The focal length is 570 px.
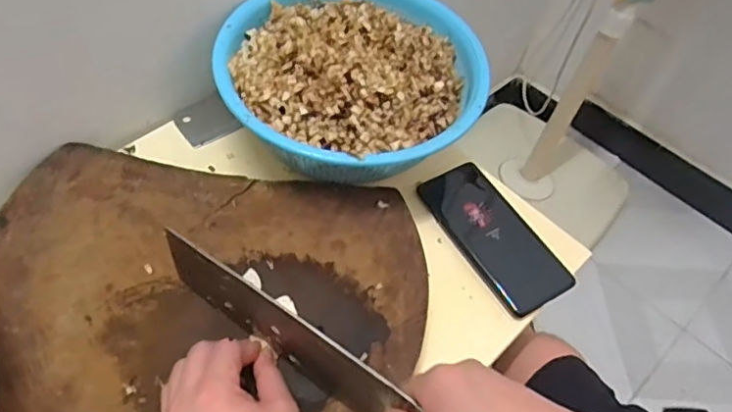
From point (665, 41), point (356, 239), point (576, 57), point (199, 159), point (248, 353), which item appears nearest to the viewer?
point (248, 353)

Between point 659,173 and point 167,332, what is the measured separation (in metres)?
1.088

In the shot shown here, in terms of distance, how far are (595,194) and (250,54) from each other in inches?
32.96

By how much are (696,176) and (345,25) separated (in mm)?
911

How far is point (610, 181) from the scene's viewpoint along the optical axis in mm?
1176

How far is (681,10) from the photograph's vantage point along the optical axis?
109.8 cm

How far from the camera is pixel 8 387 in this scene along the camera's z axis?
40.2 cm

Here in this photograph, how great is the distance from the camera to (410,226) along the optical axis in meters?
0.529

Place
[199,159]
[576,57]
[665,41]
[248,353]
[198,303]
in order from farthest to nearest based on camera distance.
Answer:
[665,41] → [576,57] → [199,159] → [198,303] → [248,353]

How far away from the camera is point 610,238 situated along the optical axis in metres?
1.132

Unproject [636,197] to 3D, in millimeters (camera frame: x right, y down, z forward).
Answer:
(536, -18, 1178)

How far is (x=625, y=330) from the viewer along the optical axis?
107.6cm

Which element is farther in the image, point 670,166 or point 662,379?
point 670,166

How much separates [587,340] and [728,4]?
643 millimetres

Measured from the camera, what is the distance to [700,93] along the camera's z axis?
1.141 m

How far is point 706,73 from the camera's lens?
113.1 centimetres

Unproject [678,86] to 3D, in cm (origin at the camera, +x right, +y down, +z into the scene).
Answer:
(60.3, -23.3, 114.5)

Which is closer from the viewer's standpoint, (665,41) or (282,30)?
(282,30)

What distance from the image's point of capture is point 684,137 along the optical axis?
1.193 m

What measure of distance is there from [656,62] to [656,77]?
0.031 m

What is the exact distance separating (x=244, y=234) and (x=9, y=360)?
0.204 meters

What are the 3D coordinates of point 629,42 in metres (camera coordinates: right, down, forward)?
(0.516, -0.323, 1.151)

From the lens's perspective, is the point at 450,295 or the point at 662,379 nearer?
the point at 450,295
